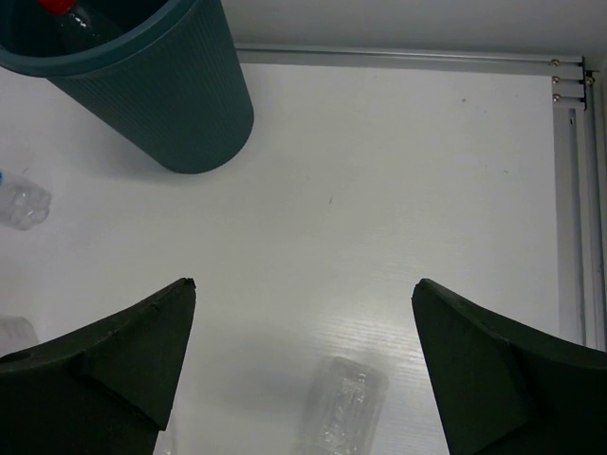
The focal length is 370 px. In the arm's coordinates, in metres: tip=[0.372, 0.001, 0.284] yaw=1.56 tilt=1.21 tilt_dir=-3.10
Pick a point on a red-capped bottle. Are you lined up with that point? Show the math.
Red-capped bottle: at (85, 28)
Going straight down, the gripper lands at: (344, 339)
Offset right in the image ~ -0.226 m
Offset up in the image ~ 0.277 m
Image right, in the arm's axes = (cos(yaw), sin(yaw)) = (cos(1.56), sin(1.56)) = (0.011, 1.000)
Image up, in the arm's axes = (-sin(yaw), cos(yaw)) = (-1.000, 0.011)
Move = offset right * image right + offset up * image up = -0.226 * (0.011, 1.000) + 0.277 * (-1.000, 0.011) = (-0.279, -0.223) m
New position = tip + move = (0.372, 0.001) + (-0.279, -0.223) = (0.093, -0.222) m
Distance to move = sqrt((-0.279)**2 + (-0.223)**2) = 0.357 m
Lined up (within 0.02 m)? 0.357 >= 0.02, so no
